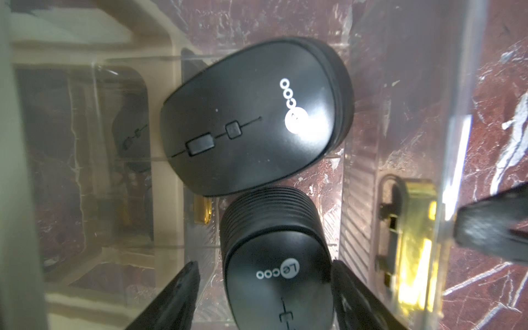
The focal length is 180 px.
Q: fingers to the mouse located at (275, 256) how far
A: around 1.2 centimetres
